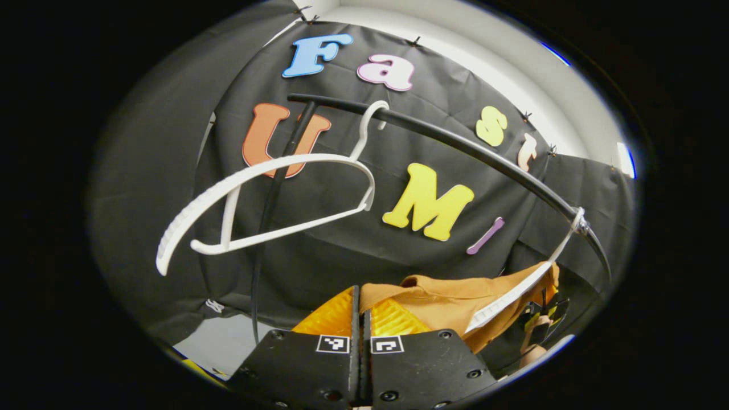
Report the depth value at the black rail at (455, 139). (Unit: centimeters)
16.1 cm.

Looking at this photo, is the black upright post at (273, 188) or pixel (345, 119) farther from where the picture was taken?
Pixel (345, 119).

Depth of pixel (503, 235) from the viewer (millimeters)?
755 mm.

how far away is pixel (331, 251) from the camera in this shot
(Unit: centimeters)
67.9 cm.

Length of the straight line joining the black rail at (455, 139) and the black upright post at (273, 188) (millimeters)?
256 mm.

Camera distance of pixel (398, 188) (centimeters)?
63.4 cm.

